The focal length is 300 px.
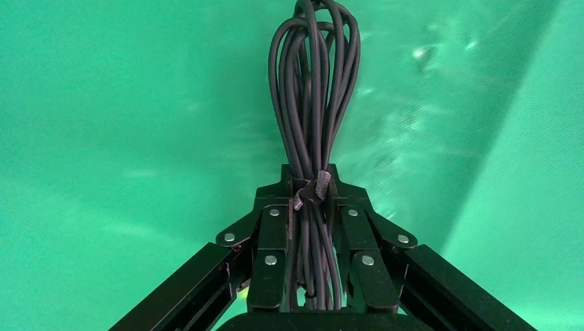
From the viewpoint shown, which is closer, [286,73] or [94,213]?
[286,73]

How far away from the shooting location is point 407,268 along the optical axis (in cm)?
10.1

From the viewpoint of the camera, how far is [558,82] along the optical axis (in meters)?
0.16

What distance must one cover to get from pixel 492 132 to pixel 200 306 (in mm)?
174

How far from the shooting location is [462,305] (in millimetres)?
81

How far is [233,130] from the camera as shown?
180 millimetres

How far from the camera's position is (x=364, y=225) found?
0.11m

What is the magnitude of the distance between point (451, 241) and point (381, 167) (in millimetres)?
66

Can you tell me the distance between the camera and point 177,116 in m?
0.18

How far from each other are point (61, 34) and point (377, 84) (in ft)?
0.61

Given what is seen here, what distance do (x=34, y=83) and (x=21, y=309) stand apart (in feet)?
0.56

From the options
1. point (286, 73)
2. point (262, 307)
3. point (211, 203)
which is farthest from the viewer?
point (211, 203)

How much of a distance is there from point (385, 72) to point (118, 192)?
0.597 feet

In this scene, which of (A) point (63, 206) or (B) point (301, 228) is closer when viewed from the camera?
(B) point (301, 228)

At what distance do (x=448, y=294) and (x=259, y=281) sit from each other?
0.05 meters

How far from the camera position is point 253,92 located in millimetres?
174

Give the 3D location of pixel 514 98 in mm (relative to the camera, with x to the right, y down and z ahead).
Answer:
(122, -39, 164)

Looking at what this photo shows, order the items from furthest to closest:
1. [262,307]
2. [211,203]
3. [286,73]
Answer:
1. [211,203]
2. [286,73]
3. [262,307]

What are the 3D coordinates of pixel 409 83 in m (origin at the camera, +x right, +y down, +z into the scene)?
(0.065, -0.048, 0.166)

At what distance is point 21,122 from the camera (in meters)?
0.19

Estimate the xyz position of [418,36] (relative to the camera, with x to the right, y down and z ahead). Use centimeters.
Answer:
(6.8, -7.1, 16.1)

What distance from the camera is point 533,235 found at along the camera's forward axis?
0.596ft
